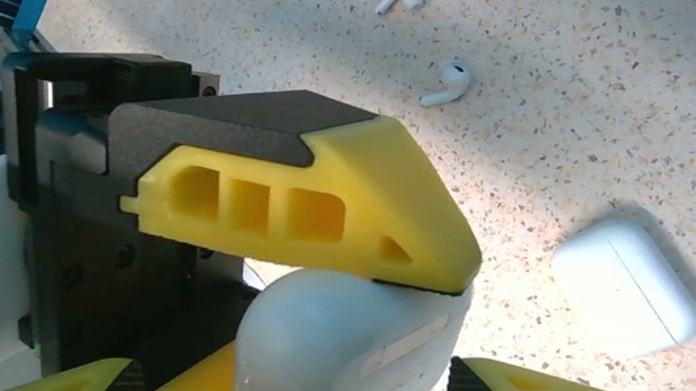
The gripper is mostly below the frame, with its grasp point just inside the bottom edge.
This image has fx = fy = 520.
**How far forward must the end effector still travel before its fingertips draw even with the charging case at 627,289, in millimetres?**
Looks like 116 mm.

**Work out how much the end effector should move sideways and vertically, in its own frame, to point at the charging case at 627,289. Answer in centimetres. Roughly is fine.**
Shift 15 cm right and 7 cm down.

